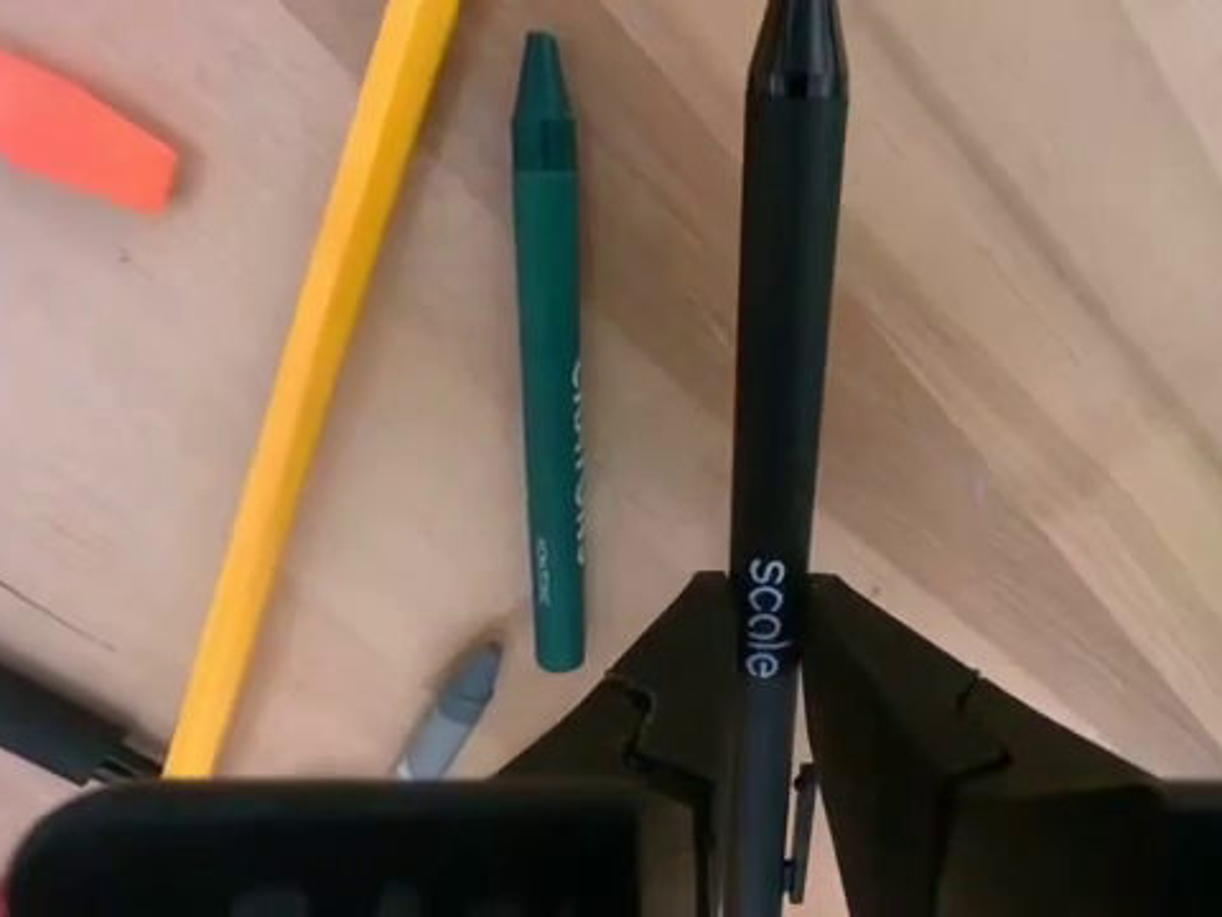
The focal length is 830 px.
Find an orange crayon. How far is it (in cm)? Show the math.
Location: (42, 115)
Endpoints: (4, 155), (45, 70)
Size in the image = sqrt((45 - 4)**2 + (155 - 70)**2) = 94 px
Physical size ~ 1.1 cm
Distance from the camera = focal length * physical size / size in the image = 830 * 1.1 / 94 = 9.7 cm
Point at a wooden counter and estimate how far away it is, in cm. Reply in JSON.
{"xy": [1111, 383], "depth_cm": 11.7}
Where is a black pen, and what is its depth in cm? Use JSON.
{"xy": [785, 332], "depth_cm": 8.6}
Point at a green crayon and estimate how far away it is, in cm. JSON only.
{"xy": [553, 357], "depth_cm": 10.8}
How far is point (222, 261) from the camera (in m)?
0.108
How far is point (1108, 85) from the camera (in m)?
0.101
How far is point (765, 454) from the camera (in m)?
0.092
